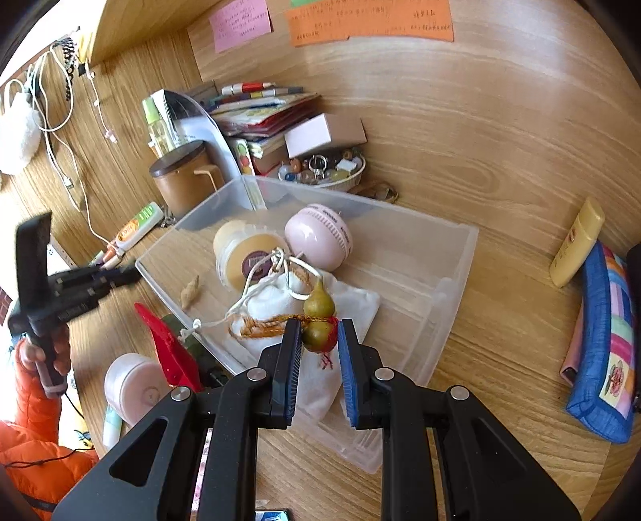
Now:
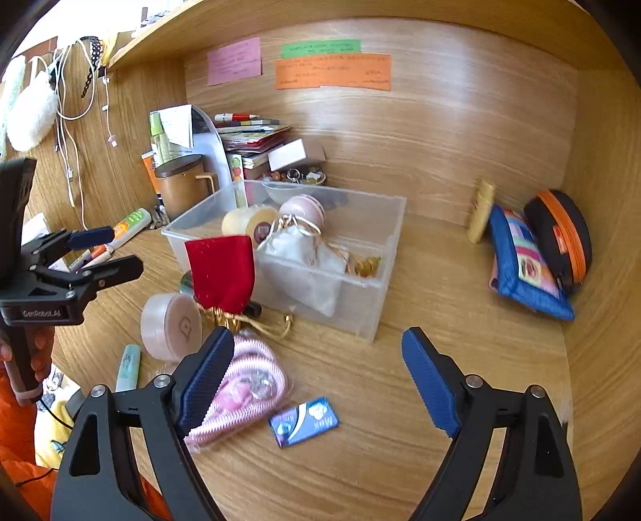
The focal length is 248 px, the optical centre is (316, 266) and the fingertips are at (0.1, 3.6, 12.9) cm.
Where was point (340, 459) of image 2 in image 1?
out of view
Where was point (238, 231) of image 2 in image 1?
[219, 265]
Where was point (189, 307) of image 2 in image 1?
[156, 377]
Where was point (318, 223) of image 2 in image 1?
[334, 256]
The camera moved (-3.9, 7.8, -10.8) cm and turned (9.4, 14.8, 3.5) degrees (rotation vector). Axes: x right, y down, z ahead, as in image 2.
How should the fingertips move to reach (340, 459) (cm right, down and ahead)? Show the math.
Match in image 1: out of view, so can't triangulate
Depth ≈ 14.0 cm
Right of the camera ≈ 1.8 cm
Down from the camera ≈ 14.2 cm
From the fingertips = (right, down, depth) - fingertips = (1.8, 14.2, 14.0) - (0.1, 3.6, 12.9) = (1.7, 10.6, 1.1) cm
Is that point where the fingertips would close? no
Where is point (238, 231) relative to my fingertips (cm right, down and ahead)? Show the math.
Match in image 1: (219, 265)
Lens distortion: small
Without the rotation = (219, 265) rotated by (-9.4, -14.8, -3.5) degrees = (134, 319)
Shift in x = 134 - 238 = -104 px
Pixels from centre = 134 - 316 = -182 px
Depth = (focal length * move right - pixels from centre * move ahead) / shift = (248 * (-3.9) - (-182) * (-10.8)) / (-104) = (-967.2 - 1965.6) / (-104) = -2932.8 / (-104) = 28.2 cm
Right of the camera ≈ -9.3 cm
Down from the camera ≈ -4.1 cm
From the fingertips = (right, down, depth) - fingertips = (-9.3, -4.1, 28.2) - (0.1, 3.6, 12.9) = (-9.4, -7.7, 15.3) cm
Is that point where the fingertips would close? no
